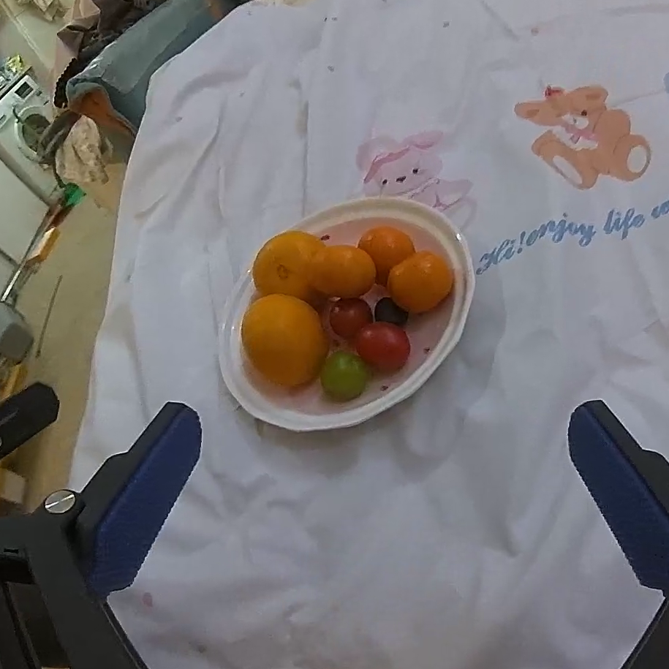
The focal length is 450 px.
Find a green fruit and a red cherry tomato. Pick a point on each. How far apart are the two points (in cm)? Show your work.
Green fruit: pixel (343, 373), depth ≈ 27.9 cm
Red cherry tomato: pixel (384, 344), depth ≈ 28.1 cm
Difference across the image ≈ 3.2 cm
Depth difference = 28.1 − 27.9 = 0.2 cm
Straight-line distance = √(difference across the image² + depth difference²) = √(3.2² + 0.2²) = 3.2 cm
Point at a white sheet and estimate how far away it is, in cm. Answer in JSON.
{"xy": [335, 548], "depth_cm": 22.8}
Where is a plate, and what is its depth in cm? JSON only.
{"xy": [298, 410], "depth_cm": 28.6}
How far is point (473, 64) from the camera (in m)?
0.462
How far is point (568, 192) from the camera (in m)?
0.309
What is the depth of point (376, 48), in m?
0.559
